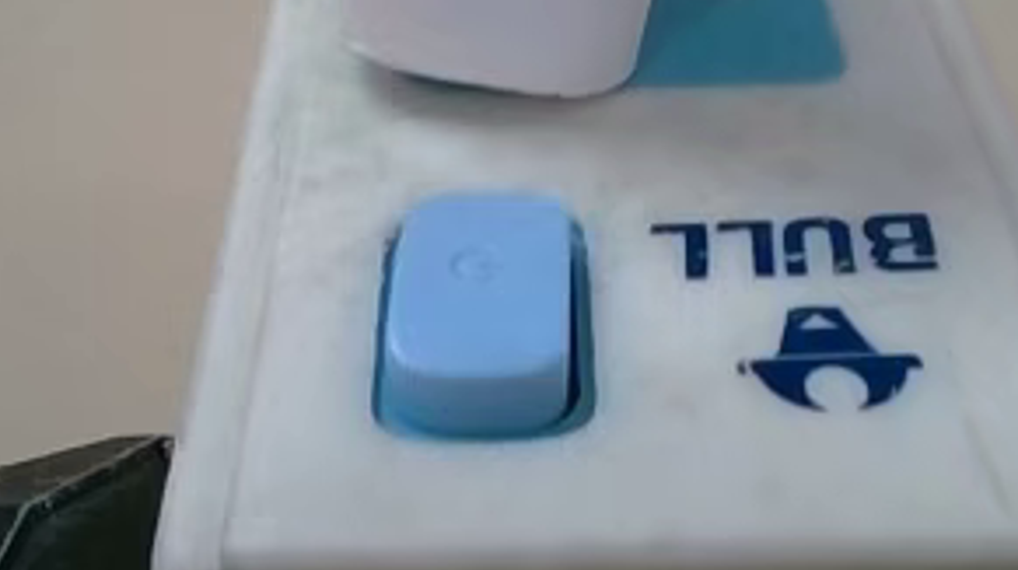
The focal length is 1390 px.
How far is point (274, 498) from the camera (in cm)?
7.3
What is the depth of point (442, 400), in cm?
7.6
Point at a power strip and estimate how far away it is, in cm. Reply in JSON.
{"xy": [820, 491], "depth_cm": 7.3}
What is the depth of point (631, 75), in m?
0.097
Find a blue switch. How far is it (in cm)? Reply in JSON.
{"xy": [477, 316], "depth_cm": 7.8}
